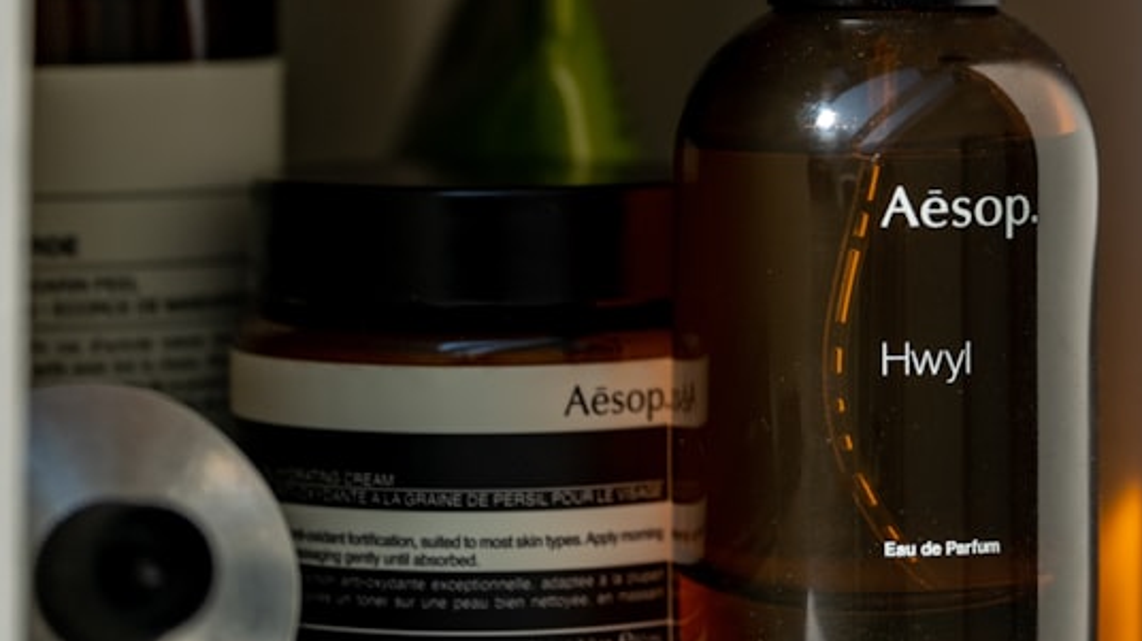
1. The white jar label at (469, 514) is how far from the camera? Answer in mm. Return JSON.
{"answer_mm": 483}
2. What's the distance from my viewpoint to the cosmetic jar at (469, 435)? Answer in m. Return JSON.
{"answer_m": 0.484}
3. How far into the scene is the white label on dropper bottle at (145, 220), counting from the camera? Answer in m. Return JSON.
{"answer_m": 0.522}
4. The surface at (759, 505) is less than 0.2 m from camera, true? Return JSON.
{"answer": false}
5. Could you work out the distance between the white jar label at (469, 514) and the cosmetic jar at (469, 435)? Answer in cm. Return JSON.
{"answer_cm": 0.9}
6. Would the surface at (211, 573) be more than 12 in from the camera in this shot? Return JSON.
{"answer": true}
